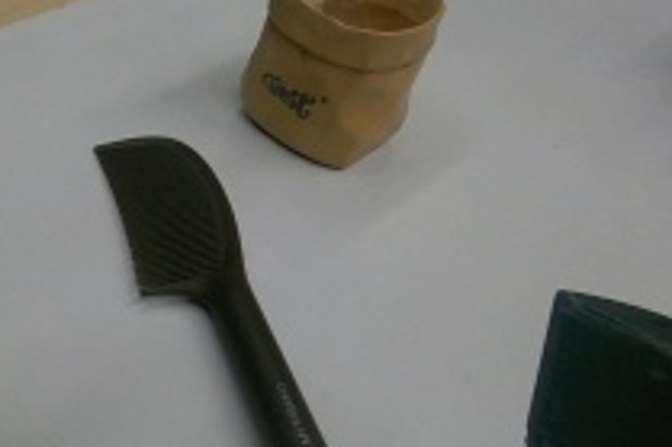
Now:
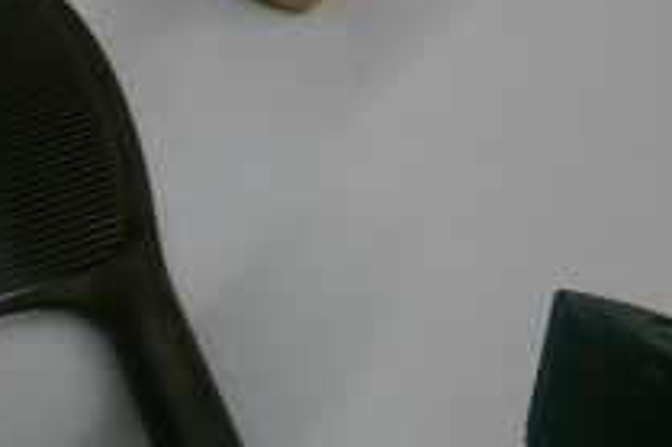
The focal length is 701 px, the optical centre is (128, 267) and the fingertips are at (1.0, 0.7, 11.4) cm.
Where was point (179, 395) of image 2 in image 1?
[251, 334]
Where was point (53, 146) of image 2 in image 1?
[184, 217]
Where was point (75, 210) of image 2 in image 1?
[195, 247]
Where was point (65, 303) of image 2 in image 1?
[187, 292]
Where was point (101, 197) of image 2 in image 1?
[210, 241]
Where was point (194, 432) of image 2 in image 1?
[259, 352]
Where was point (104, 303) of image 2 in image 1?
[209, 293]
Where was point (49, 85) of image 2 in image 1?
[182, 187]
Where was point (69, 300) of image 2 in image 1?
[189, 291]
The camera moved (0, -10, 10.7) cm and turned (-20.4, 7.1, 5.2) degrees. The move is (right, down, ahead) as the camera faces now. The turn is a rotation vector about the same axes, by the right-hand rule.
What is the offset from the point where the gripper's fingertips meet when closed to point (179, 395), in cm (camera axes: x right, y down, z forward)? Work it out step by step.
Same point in image 1: (251, 334)
Lens distortion: small
With the camera's turn undone = (251, 334) rotated by (20.4, -7.1, -5.2) degrees = (159, 73)
Disparity in y = 73 − 395 = -322 px
Pixels from centre = 73 − 267 = -194 px
Depth = (focal length × move down − pixels from centre × move ahead) ÷ disparity = (701 × (-10) − (-194) × 10.7) ÷ (-322) = (-7010 − (-2075.8)) ÷ (-322) = -4934.2 ÷ (-322) = 15.3 cm
Right of the camera = (x − centre x) × depth ÷ focal length = (179 − 128) × 15.3 ÷ 701 = 1.1 cm
Down from the camera = (y − centre y) × depth ÷ focal length = (395 − 267) × 15.3 ÷ 701 = 2.8 cm
Offset = (right, down, depth) − fingertips = (1.1, 2.8, 15.3) − (1.0, 0.7, 11.4) = (0.1, 2.1, 3.9) cm
If I closed now, would that point be between the fingertips? no
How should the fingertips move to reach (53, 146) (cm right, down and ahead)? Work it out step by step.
Same point in image 1: (184, 217)
Lens distortion: small
With the camera's turn undone = (184, 217) rotated by (20.4, -7.1, -5.2) degrees = (80, -53)
Disparity in y = -53 − 146 = -199 px
Pixels from centre = -53 − 267 = -320 px
Depth = (focal length × move down − pixels from centre × move ahead) ÷ disparity = (701 × (-10) − (-320) × 10.7) ÷ (-199) = (-7010 − (-3424)) ÷ (-199) = -3586 ÷ (-199) = 18.0 cm
Right of the camera = (x − centre x) × depth ÷ focal length = (53 − 128) × 18.0 ÷ 701 = -1.9 cm
Down from the camera = (y − centre y) × depth ÷ focal length = (146 − 267) × 18.0 ÷ 701 = -3.1 cm
Offset = (right, down, depth) − fingertips = (-1.9, -3.1, 18.0) − (1.0, 0.7, 11.4) = (-2.9, -3.8, 6.6) cm
If I closed now, would that point be between the fingertips? no
